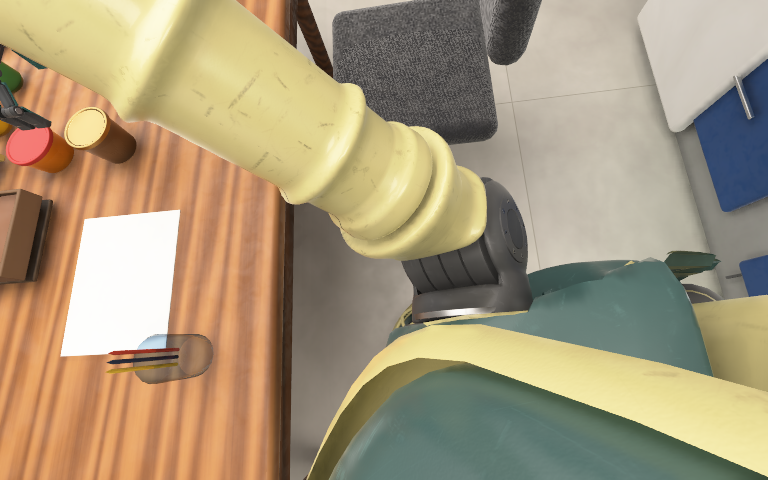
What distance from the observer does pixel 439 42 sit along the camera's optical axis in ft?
3.301

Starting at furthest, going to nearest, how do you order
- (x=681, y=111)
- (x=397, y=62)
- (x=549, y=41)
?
(x=549, y=41)
(x=681, y=111)
(x=397, y=62)

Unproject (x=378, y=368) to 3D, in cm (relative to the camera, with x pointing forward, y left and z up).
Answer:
(8.0, 0.1, -2.8)

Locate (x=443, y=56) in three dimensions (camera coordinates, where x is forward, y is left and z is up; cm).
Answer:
(99.3, -16.4, 50.7)

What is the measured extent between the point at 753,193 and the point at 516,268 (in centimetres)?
117.4

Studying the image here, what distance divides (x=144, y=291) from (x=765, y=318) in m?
0.856

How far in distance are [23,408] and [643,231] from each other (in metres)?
1.792

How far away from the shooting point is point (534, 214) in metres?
1.391

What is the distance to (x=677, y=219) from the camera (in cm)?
131.8

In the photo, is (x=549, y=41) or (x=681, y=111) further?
(x=549, y=41)

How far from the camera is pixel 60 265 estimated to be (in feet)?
2.454

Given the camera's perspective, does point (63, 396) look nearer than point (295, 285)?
Yes

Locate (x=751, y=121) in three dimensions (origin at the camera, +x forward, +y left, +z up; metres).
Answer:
(1.043, -1.067, 0.344)

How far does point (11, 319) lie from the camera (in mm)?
731

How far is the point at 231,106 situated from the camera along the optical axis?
210 mm

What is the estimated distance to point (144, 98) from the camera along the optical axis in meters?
0.192

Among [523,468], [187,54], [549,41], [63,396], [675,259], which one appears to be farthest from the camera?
[549,41]

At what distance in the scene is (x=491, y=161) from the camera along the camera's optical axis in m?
1.470

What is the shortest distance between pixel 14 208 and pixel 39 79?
403 mm

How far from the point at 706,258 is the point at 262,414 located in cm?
64.2

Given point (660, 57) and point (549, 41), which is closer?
point (660, 57)

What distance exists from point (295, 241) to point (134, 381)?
0.871 meters

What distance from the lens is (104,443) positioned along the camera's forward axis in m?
0.642
